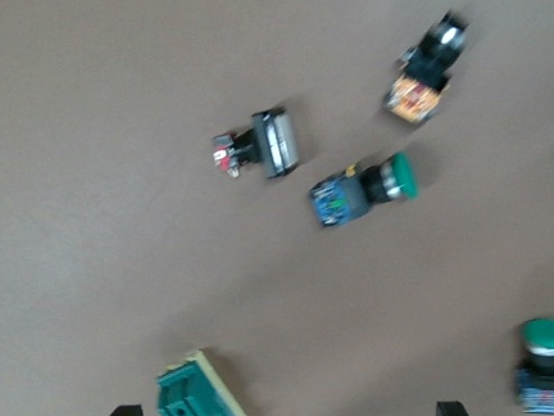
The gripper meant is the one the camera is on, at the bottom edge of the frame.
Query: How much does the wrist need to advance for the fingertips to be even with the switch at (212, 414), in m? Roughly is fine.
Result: Roughly 0.27 meters ahead of the tips.
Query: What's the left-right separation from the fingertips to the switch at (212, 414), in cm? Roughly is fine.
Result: I'd say 9 centimeters left.
